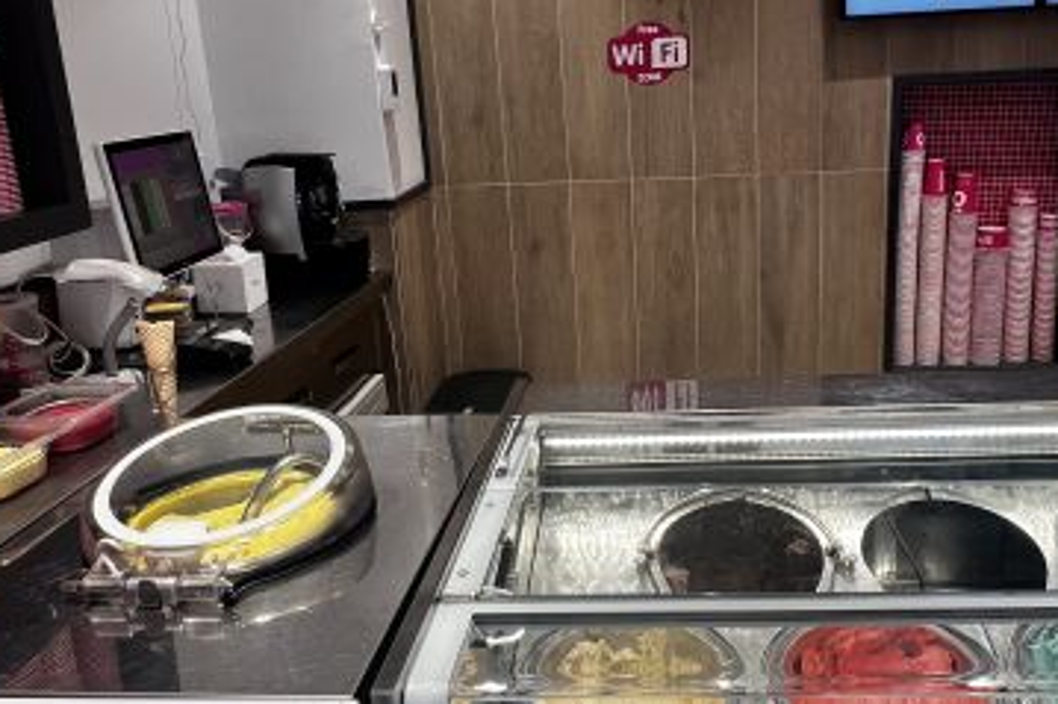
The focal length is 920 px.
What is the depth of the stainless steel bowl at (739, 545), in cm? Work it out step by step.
Opposite edges: (645, 554), (831, 554)
Real size ≈ 23.6 cm
Size in pixels = 831 - 645 = 186 px
Depth = focal length · real size / size in pixels = 920 · 23.6 / 186 = 116.7 cm
